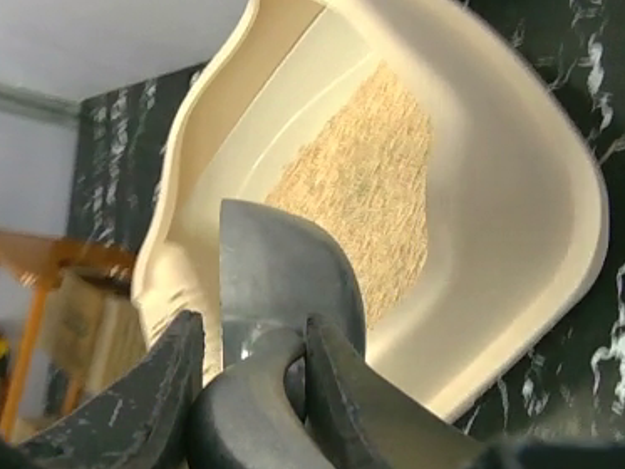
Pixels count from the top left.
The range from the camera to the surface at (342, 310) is 171 mm.
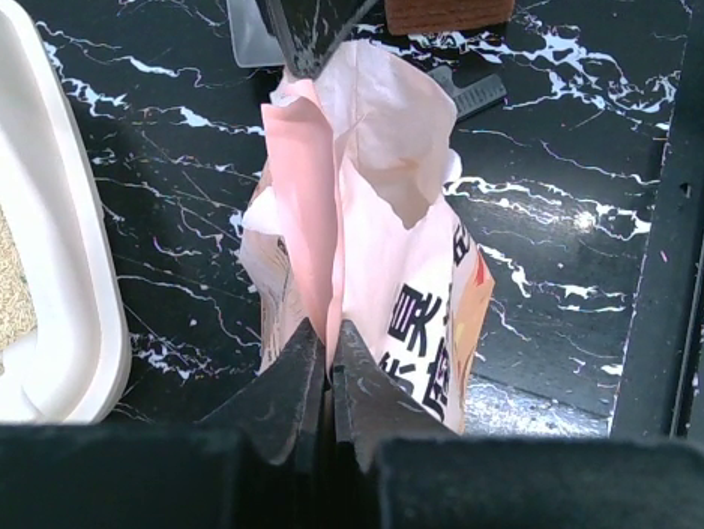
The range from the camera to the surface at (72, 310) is 325 mm.
